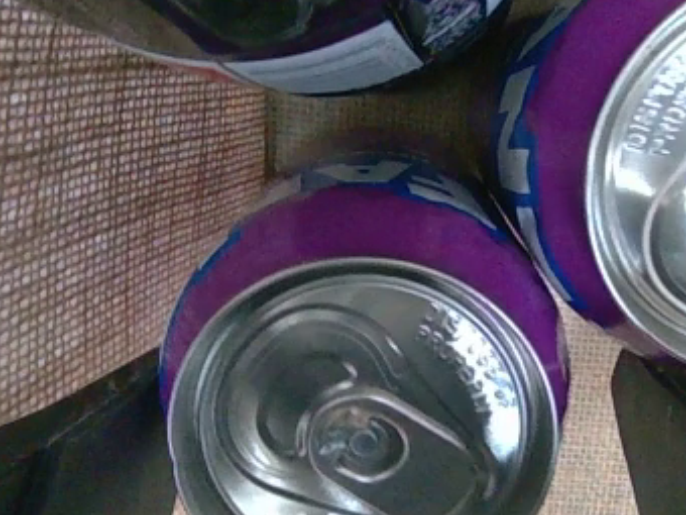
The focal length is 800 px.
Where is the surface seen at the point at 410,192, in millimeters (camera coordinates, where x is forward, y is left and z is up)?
(114, -10, 9)

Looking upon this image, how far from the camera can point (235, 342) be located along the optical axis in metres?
0.10

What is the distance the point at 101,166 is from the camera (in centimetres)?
13.9

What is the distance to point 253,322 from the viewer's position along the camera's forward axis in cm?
10.3

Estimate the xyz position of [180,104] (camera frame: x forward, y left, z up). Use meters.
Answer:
(0.163, 0.032, 0.031)

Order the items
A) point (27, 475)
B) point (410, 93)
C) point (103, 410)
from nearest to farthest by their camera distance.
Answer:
1. point (27, 475)
2. point (103, 410)
3. point (410, 93)

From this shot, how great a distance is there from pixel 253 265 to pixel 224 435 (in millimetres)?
23

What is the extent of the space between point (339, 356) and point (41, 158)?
0.183 feet

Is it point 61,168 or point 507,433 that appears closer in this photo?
point 507,433

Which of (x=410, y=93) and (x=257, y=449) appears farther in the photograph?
(x=410, y=93)

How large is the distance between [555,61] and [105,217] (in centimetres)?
8.1

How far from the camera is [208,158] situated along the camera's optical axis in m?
0.18

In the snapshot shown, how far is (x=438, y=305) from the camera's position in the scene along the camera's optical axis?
101 mm

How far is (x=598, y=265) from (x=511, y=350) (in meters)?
0.02

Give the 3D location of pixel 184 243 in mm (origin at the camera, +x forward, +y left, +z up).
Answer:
(171, 33, 3)

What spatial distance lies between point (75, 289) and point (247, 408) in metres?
0.04

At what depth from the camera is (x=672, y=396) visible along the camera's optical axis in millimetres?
113

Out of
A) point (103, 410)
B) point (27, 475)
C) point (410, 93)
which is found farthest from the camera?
point (410, 93)

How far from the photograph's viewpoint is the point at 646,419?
0.13 m

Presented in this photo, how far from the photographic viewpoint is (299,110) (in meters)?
0.21

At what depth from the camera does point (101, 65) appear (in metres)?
0.14

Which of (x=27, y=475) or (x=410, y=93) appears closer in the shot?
(x=27, y=475)
